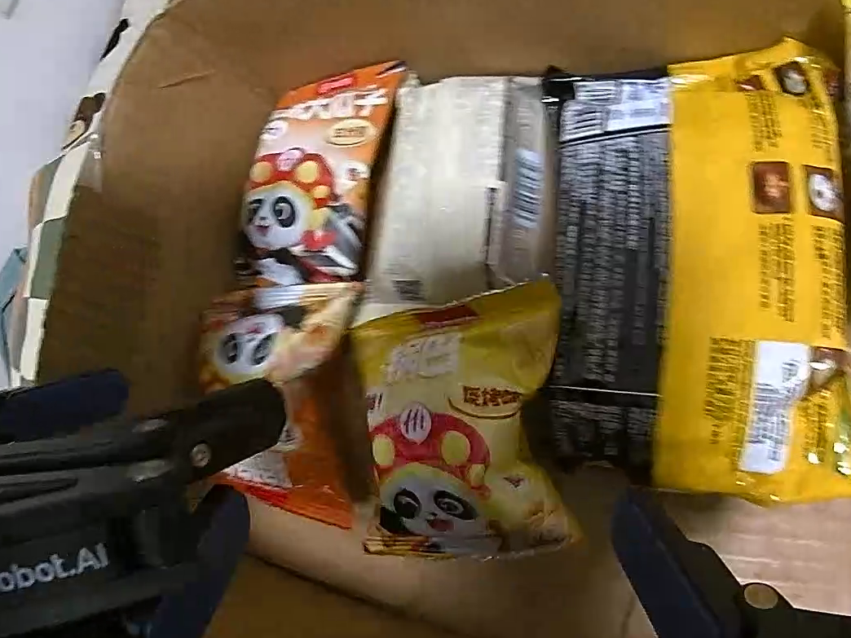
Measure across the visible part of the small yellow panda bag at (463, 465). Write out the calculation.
Physical size: about 8.1 cm
Opposite edges: (450, 304), (471, 555)
Apparent size = sqrt((471 - 450)^2 + (555 - 304)^2) = 252 px
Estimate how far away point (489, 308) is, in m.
0.15
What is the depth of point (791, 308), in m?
0.11
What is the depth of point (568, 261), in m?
0.15
